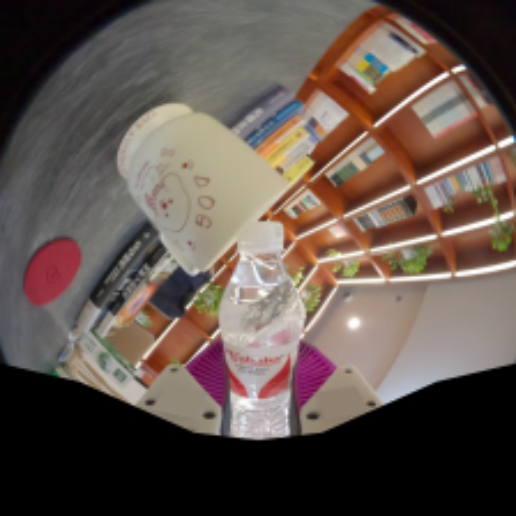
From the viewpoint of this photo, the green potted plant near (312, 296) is 2419 mm away.
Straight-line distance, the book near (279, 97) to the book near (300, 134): 74 mm.
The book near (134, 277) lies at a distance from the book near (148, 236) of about 75 mm.
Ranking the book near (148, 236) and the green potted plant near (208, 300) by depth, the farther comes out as the green potted plant.
